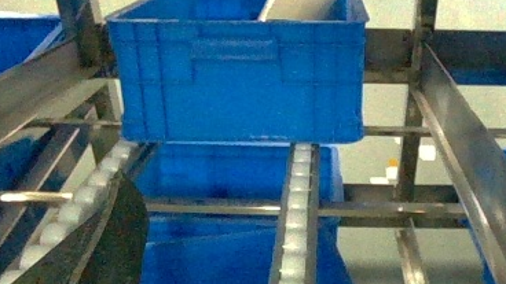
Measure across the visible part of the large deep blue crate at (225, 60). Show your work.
Real size ~ 30.2 cm
Endpoints: (117, 60), (363, 60)
Size in the image = 363 - 117 = 246 px
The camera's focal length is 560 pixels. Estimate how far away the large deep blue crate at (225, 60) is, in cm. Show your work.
Distance = focal length * real size / size in the image = 560 * 30.2 / 246 = 68.7 cm
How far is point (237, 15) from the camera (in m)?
1.065
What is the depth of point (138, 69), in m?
0.678
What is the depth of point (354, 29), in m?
0.667
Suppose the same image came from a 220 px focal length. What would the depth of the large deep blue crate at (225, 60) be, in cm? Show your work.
Distance = focal length * real size / size in the image = 220 * 30.2 / 246 = 27.0 cm
